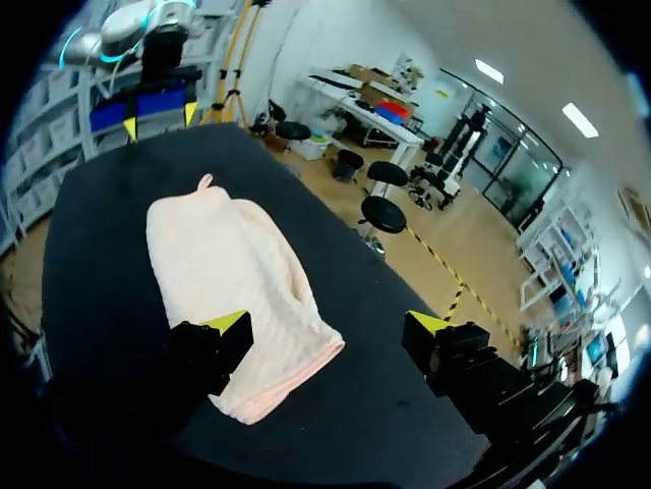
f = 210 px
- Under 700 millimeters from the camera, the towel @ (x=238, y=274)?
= yep
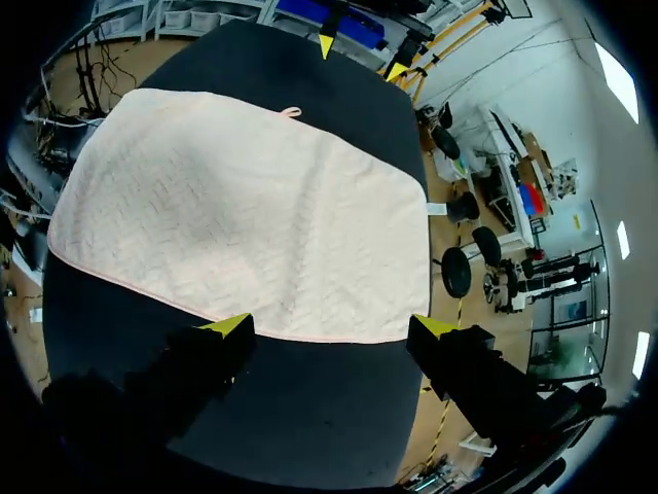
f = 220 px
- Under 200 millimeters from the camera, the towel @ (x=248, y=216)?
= nope
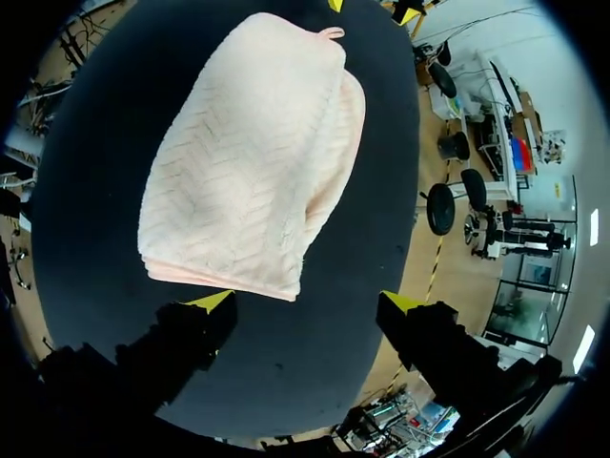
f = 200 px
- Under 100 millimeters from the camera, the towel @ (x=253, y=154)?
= nope
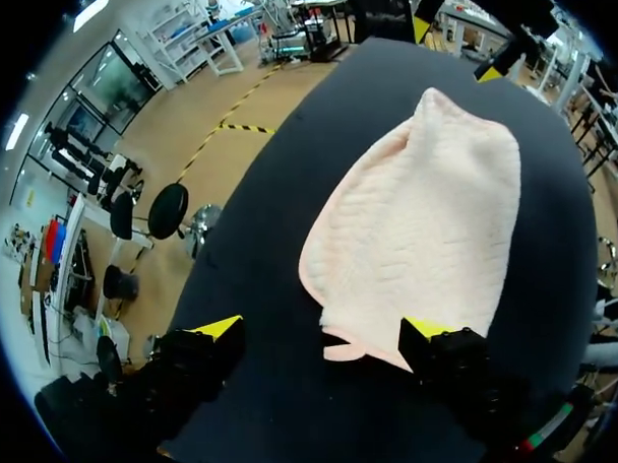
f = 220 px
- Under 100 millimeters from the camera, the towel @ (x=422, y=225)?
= nope
